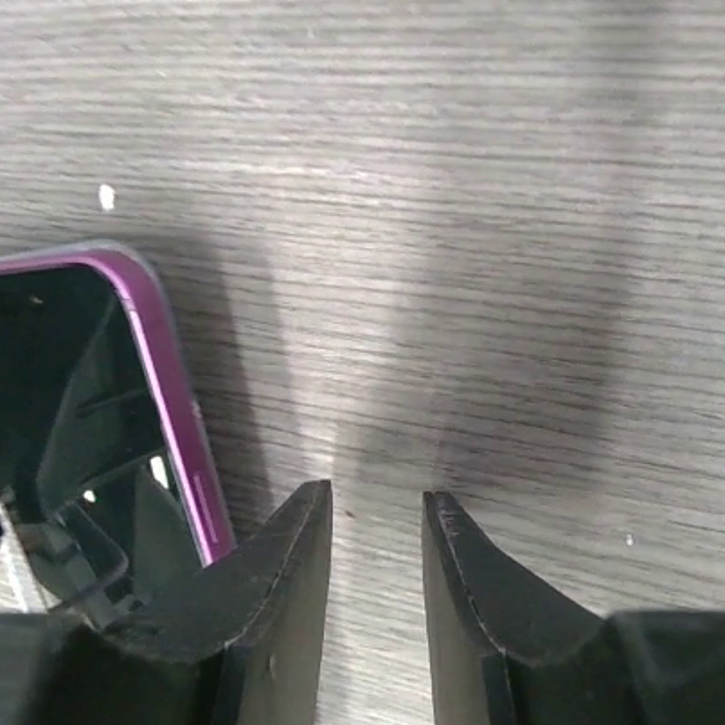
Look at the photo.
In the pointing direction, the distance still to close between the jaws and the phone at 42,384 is 2.9 cm.
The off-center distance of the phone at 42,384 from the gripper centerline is 7.7 cm left.
